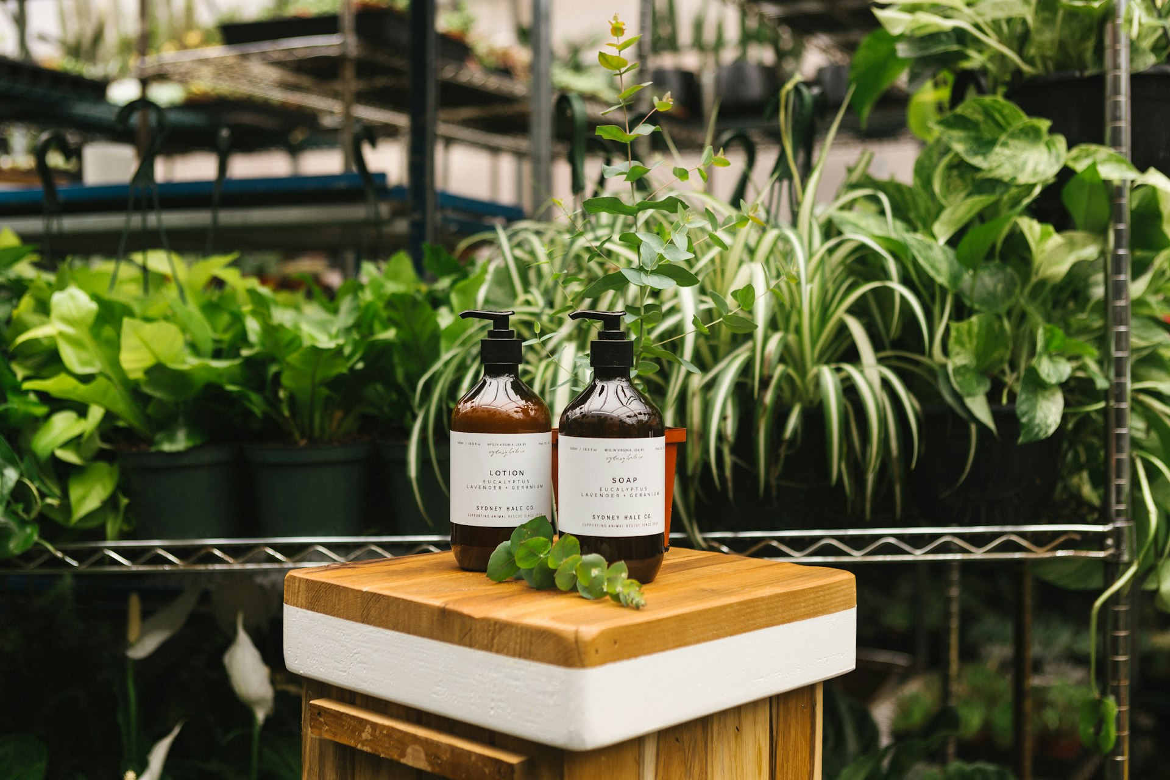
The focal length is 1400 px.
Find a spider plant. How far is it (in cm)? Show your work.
Position in the image: (810, 346)
Opposite edges: (796, 83), (852, 507)
Apparent size = √((852 - 796)² + (507 - 83)²) = 428 px
Actual size ≈ 44.3 cm
Depth = focal length × actual size / apparent size = 1400 × 44.3 / 428 = 144.9 cm
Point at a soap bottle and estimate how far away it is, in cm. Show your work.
Position in the image: (613, 459)
Opposite edges: (601, 311), (629, 576)
Apparent size = √((629 - 601)² + (576 - 311)²) = 266 px
Actual size ≈ 19.8 cm
Depth = focal length × actual size / apparent size = 1400 × 19.8 / 266 = 104.2 cm
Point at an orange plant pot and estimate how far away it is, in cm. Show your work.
Position in the image: (670, 470)
Opposite edges: (553, 464), (673, 471)
Apparent size = √((673 - 553)² + (471 - 464)²) = 120 px
Actual size ≈ 9.8 cm
Depth = focal length × actual size / apparent size = 1400 × 9.8 / 120 = 114.3 cm
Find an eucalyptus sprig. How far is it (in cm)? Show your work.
Position in the image: (562, 565)
Opposite edges: (496, 548), (641, 591)
Apparent size = √((641 - 496)² + (591 - 548)²) = 151 px
Actual size ≈ 11.1 cm
Depth = focal length × actual size / apparent size = 1400 × 11.1 / 151 = 102.9 cm
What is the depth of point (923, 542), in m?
1.417
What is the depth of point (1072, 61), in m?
1.531
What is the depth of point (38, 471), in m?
1.400
